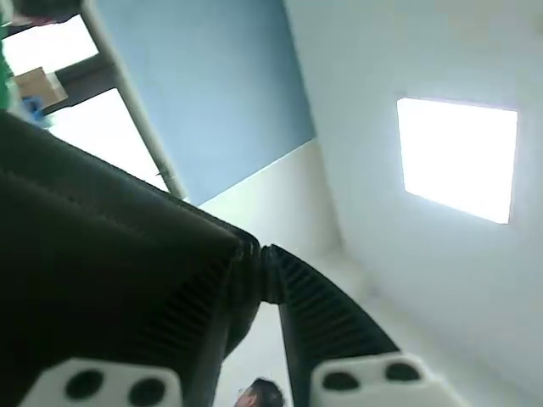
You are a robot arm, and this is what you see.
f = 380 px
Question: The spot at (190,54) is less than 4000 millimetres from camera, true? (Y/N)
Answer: Y

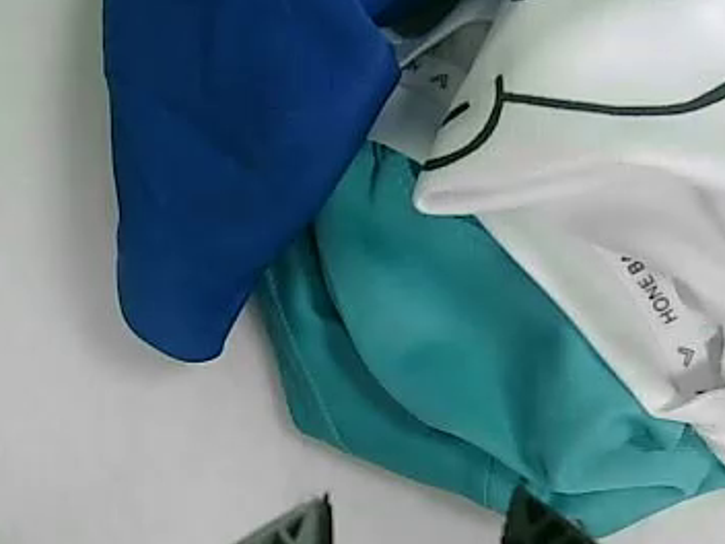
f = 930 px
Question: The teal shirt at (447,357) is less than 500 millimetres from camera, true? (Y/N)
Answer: Y

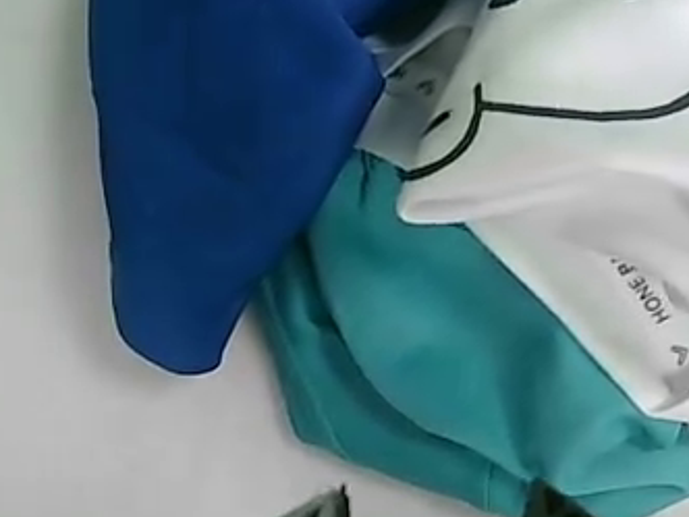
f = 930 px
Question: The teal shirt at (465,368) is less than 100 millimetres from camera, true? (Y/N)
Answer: N

